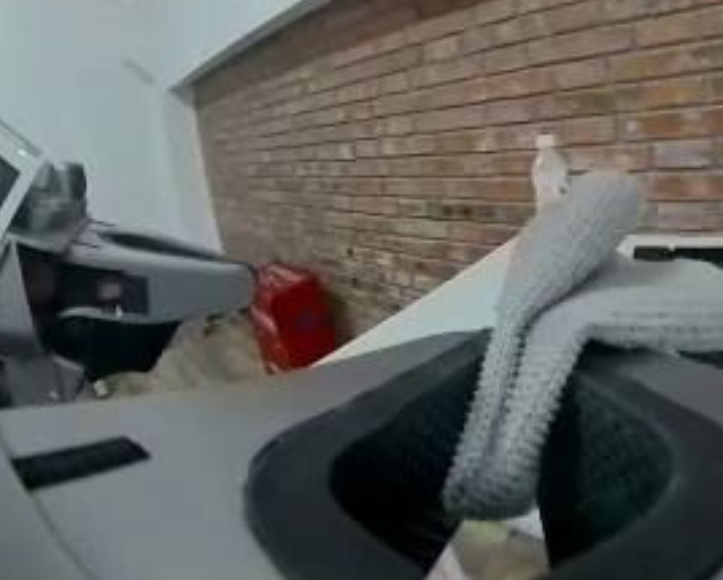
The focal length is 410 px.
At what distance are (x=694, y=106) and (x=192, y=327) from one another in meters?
2.864

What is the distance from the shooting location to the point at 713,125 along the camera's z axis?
47.3 cm

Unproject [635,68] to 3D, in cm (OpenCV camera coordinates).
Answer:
(47.7, -37.2, 53.4)

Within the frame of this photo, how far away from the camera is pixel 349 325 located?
1745 mm

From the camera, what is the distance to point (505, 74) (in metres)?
0.753

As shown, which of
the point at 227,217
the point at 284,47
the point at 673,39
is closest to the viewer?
the point at 673,39

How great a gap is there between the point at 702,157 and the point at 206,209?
2750 mm

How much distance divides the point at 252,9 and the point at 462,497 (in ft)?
5.217

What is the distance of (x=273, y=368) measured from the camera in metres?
1.888

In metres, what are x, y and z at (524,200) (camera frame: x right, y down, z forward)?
(0.359, -0.186, 0.856)

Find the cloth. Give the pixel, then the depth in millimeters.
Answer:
(575, 308), 83 millimeters

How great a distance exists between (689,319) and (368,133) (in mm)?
1223

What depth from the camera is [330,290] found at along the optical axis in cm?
175.6

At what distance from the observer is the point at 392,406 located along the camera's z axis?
8.1 centimetres

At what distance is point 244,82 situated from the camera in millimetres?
1791

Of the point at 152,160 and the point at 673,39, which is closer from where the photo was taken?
the point at 673,39

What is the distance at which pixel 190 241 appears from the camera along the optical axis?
2.755m

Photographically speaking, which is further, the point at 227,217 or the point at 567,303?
the point at 227,217

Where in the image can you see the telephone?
(694,254)
